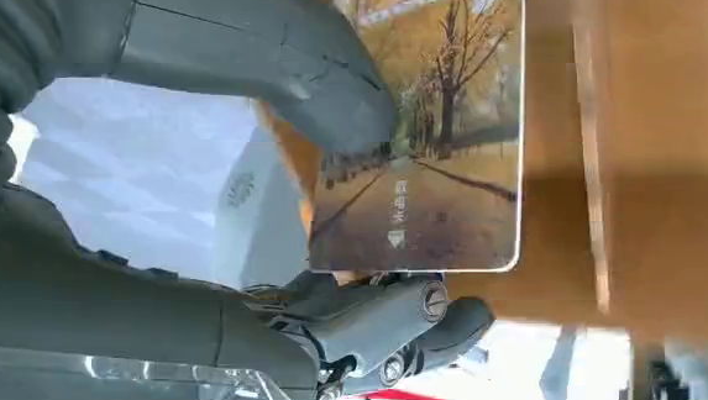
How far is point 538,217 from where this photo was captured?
0.221m

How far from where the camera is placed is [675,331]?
0.179m

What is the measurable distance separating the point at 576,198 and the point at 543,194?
14mm

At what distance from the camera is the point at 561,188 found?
0.713ft

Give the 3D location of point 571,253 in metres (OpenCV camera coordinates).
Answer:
(0.086, 0.021, 0.208)

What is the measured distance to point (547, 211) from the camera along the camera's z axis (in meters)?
0.219

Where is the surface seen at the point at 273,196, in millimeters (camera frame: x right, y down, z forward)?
(-174, -7, 1180)

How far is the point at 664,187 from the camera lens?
0.197 meters

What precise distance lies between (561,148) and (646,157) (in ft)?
0.101

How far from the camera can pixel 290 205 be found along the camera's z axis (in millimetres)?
1200

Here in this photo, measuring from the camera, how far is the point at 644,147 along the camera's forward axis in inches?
7.47

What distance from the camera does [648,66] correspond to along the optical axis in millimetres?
166

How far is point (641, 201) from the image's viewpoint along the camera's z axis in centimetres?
20.0

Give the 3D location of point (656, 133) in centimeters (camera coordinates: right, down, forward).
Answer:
(10.8, -2.4, 18.4)
